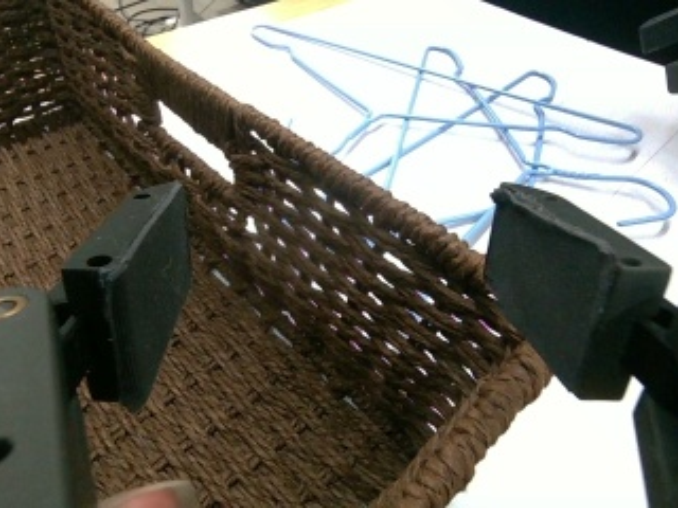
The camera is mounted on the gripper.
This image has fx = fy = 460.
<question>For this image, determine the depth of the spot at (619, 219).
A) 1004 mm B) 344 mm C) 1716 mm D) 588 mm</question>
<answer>B</answer>
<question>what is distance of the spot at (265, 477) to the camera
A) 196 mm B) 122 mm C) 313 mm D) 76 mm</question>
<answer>A</answer>
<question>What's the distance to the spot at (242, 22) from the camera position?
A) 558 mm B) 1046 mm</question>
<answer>A</answer>
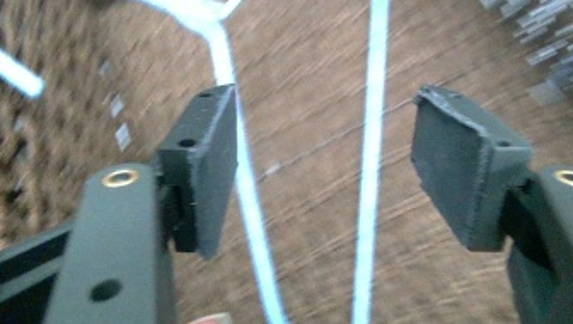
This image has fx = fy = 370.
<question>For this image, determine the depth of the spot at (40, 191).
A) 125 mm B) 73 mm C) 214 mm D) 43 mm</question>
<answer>A</answer>
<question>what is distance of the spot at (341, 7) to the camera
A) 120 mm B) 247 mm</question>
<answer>B</answer>
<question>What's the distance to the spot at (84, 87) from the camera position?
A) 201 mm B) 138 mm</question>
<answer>A</answer>
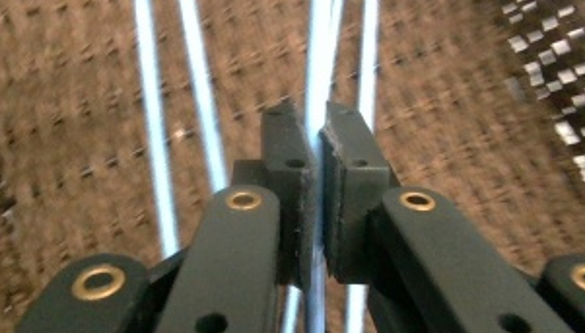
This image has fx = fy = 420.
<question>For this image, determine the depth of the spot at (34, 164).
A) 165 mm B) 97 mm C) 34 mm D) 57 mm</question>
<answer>A</answer>
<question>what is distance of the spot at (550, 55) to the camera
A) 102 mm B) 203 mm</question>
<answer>B</answer>
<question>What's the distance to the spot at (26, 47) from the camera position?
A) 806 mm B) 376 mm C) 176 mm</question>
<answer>C</answer>
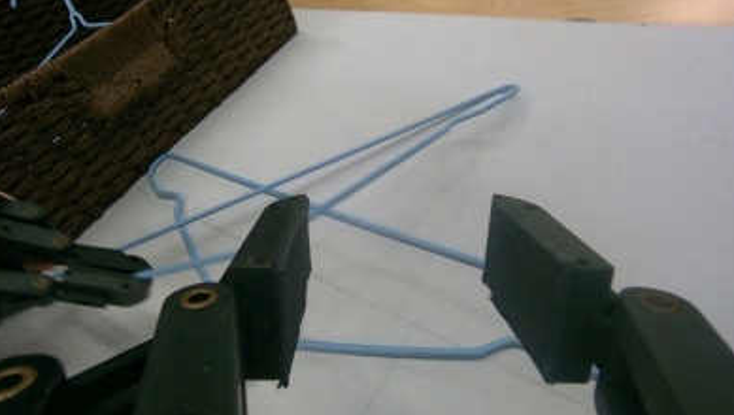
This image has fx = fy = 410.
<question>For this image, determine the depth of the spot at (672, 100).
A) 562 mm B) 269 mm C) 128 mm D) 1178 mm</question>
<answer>B</answer>
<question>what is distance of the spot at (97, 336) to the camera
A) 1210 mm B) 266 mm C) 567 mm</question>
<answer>B</answer>
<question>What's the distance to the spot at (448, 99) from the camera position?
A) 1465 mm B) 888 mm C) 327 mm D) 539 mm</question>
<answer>C</answer>
